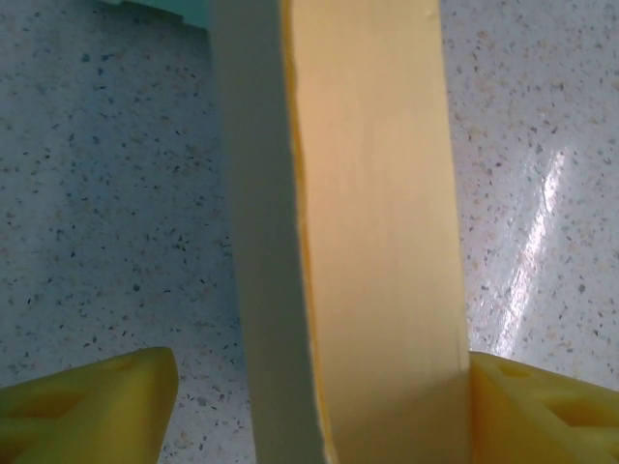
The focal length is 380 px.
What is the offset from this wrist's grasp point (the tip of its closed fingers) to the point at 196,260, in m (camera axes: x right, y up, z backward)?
(-0.055, 0.021, -0.085)

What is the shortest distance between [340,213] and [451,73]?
142 millimetres

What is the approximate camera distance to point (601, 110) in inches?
7.09

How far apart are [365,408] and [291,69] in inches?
2.65

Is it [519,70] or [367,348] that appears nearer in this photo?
[367,348]

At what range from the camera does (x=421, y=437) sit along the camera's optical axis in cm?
7.8

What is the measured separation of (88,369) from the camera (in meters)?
0.077

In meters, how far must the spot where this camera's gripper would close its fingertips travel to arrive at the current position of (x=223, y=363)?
0.101

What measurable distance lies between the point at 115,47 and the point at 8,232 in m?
0.101

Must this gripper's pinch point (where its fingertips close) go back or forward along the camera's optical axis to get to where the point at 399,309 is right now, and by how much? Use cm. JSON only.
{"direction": "back", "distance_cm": 1.7}

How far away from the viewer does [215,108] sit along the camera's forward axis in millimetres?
176

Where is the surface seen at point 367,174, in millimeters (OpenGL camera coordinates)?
(11, 11, -74)

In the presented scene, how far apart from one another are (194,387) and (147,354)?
108 mm

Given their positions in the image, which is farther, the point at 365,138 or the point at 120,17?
the point at 120,17

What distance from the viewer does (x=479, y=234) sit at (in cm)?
18.1

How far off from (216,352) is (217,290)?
3.0 centimetres

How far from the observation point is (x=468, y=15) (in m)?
0.178

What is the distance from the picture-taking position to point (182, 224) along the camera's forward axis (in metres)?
0.177

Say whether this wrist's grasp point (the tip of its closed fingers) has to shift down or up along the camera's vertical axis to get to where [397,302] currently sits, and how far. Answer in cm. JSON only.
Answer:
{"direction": "up", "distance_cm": 2.0}

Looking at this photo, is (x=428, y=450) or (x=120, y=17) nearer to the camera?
(x=428, y=450)

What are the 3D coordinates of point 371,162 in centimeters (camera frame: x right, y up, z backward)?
(1.2, 1.3, -7.4)

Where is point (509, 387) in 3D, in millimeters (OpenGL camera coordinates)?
(38, -29, -71)

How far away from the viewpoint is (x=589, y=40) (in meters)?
0.179

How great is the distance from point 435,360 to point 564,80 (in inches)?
6.76

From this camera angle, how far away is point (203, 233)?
17.8cm
